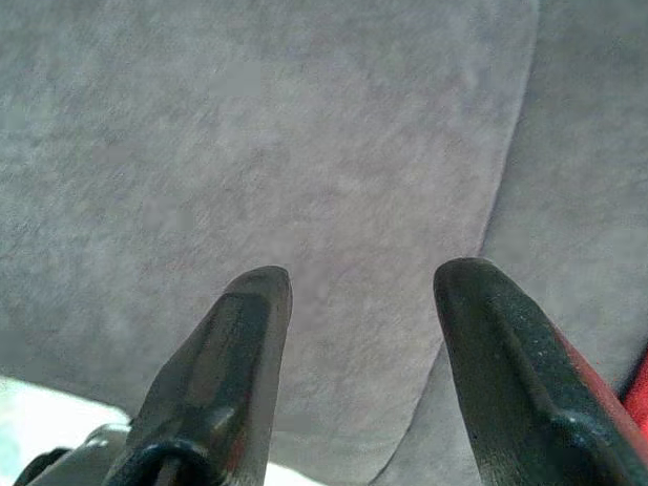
**the camera and the point at (9, 79) less than 0.4 m apart? Reply YES or NO.**
YES.

**Is it the case that the point at (487, 12) is closer to the camera than the point at (138, 55)? Reply YES or NO.**
NO.

**Can you tell how far the point at (506, 149) is from the camera? Use m. Leave out the unit.**
0.290

**What's the range from the camera to the point at (575, 199)? Use m. Leave out the unit.**
0.289

**In three-dimensional space, how far apart are the point at (9, 79) and the point at (138, 55)? Use m. Leave out the unit.**
0.057

**distance from the point at (487, 12) to the point at (148, 226)? Use m. Leave out the unit.**
0.269

**What is the depth value of the point at (148, 226)? Use m. Leave out the unit.**
0.209

**What's the depth of the point at (613, 65) in this frame? Use m. Leave out the unit.**
0.325

